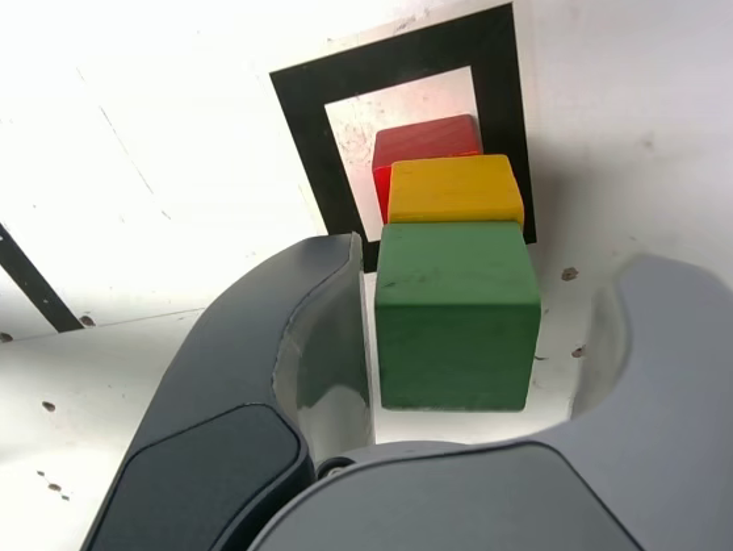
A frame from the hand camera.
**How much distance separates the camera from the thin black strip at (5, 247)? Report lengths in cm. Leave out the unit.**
27.7

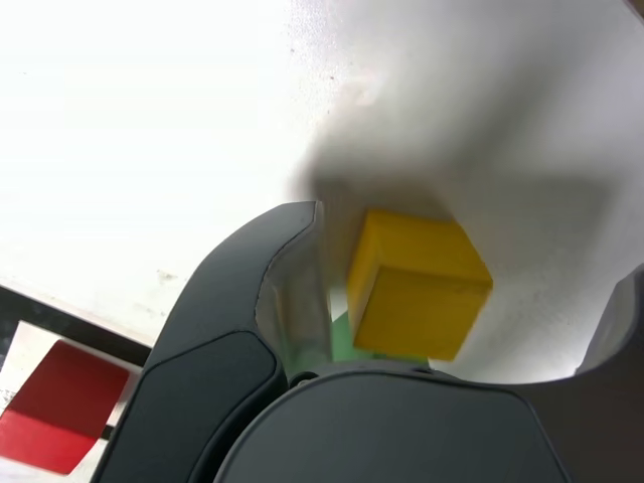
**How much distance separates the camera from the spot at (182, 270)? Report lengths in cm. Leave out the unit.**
17.5

